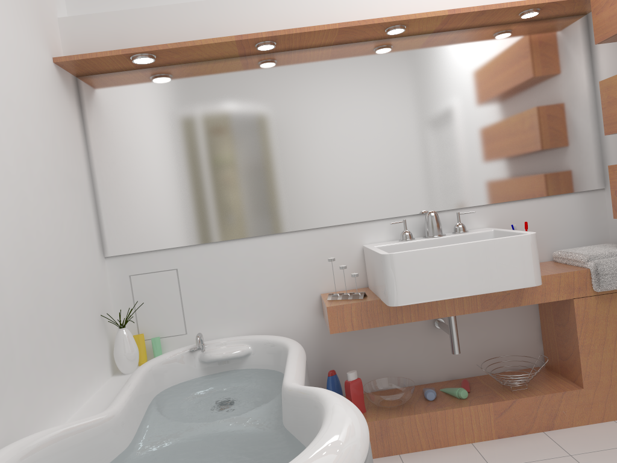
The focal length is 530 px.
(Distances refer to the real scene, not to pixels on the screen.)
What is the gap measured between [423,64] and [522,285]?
47.2 inches

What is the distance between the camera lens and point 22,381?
5.63 feet

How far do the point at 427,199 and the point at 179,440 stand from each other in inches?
63.8

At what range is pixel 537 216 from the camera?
2745 mm

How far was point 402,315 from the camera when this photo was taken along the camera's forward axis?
2367 mm

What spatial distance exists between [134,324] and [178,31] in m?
1.43

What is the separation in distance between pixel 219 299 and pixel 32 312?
38.7 inches

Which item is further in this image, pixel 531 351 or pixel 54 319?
pixel 531 351

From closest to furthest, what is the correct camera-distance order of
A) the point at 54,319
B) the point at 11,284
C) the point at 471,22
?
1. the point at 11,284
2. the point at 54,319
3. the point at 471,22

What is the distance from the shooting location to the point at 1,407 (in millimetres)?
1578

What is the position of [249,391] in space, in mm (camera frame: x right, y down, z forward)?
(-242, 659, 2203)

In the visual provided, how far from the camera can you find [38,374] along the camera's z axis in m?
1.82

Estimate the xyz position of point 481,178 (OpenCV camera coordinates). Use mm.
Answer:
(876, -268, 2712)

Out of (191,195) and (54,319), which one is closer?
(54,319)

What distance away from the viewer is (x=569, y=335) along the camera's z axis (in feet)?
8.15

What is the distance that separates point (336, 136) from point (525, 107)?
972 millimetres

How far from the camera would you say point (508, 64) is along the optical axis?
2694 millimetres

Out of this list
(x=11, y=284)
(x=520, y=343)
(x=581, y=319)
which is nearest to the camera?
(x=11, y=284)

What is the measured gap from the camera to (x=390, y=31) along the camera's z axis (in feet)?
8.21

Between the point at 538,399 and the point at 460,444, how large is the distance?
1.34ft

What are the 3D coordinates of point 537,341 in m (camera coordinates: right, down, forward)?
(1.19, 0.57, 2.78)

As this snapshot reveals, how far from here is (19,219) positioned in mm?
1840

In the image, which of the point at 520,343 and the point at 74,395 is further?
the point at 520,343
